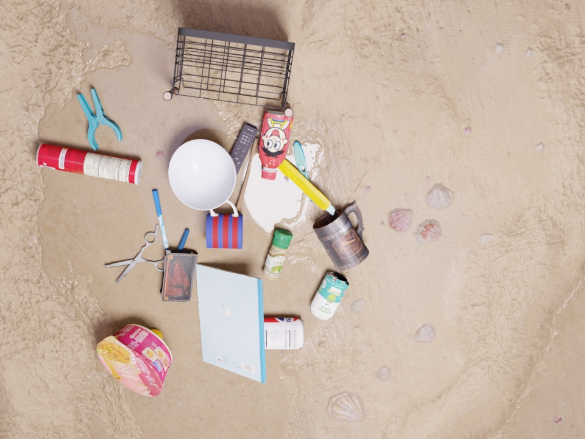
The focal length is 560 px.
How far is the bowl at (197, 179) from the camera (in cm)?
115.6
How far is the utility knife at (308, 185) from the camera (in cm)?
117.5
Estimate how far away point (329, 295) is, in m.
1.218
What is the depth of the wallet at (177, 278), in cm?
125.8
